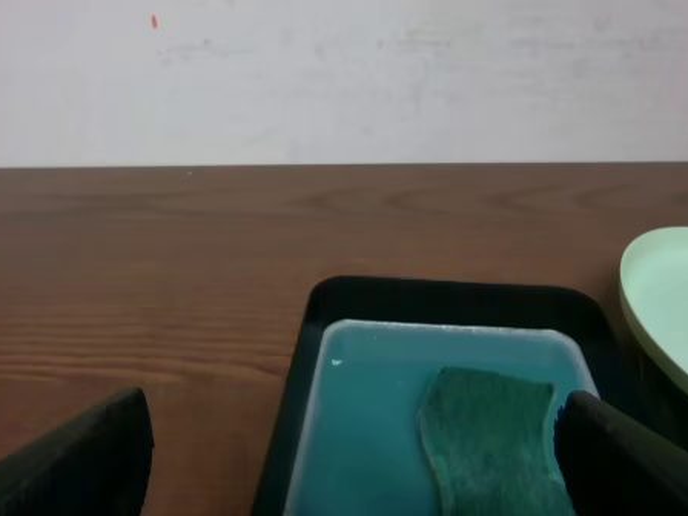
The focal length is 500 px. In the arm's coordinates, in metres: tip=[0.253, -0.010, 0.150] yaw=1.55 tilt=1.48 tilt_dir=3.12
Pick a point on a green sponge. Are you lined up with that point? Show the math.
Green sponge: pixel (486, 407)
Going straight down, the gripper lands: below the image
Error right in the image ≈ 0.073 m
Error up in the image ≈ 0.123 m
Image right, in the arm's axes = (cos(yaw), sin(yaw)) = (cos(1.55), sin(1.55)) = (0.021, 1.000)
Image up, in the arm's axes = (-sin(yaw), cos(yaw)) = (-1.000, 0.021)
Move = error right × image right + error up × image up = 0.073 × (0.021, 1.000) + 0.123 × (-1.000, 0.021) = (-0.121, 0.076) m
New position = tip + move = (0.253, -0.010) + (-0.121, 0.076) = (0.132, 0.066) m
Length of the move = √((-0.121)² + 0.076²) = 0.143 m
Lined up (within 0.02 m)? 0.143 ≥ 0.02, so no
